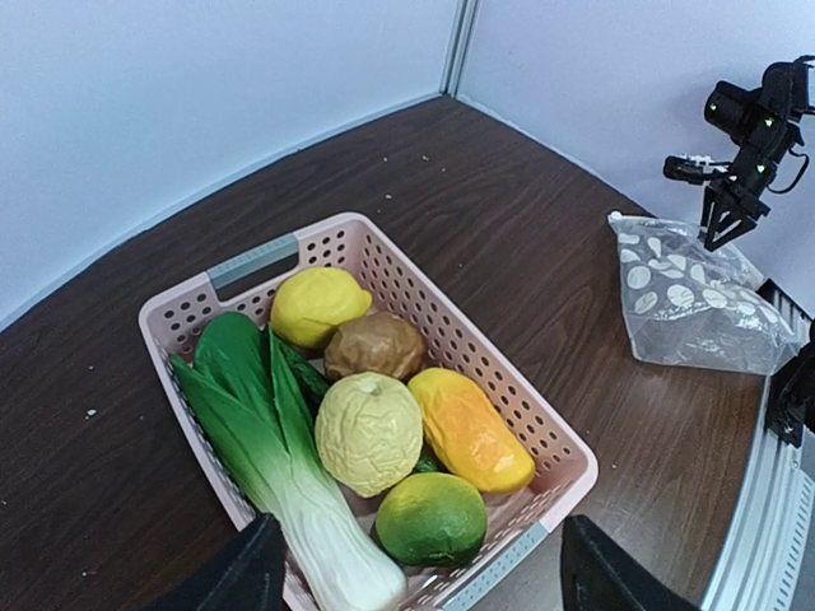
Input: Looking at the fingertips, which is closer: the yellow fruit at <471, 439> or the pink basket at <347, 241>?
Output: the yellow fruit
